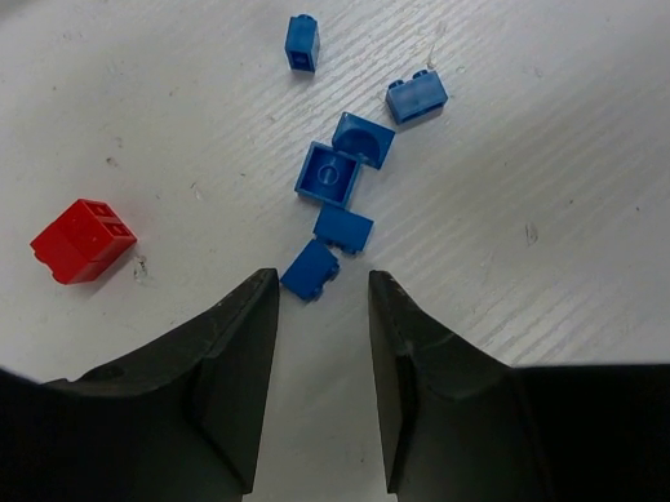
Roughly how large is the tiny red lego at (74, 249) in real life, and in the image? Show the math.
True size ≈ 2.3 cm
Endpoints: (51, 270), (114, 214)
Apparent size = √((114 - 51)² + (270 - 214)²) = 84 px
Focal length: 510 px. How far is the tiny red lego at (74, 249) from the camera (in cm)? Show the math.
Depth = focal length × true size / apparent size = 510 × 2.3 / 84 = 14.0 cm
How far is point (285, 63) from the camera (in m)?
0.158
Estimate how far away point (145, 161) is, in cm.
15.7
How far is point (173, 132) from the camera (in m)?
0.157
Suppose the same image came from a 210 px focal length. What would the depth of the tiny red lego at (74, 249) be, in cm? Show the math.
Depth = focal length × true size / apparent size = 210 × 2.3 / 84 = 5.7 cm
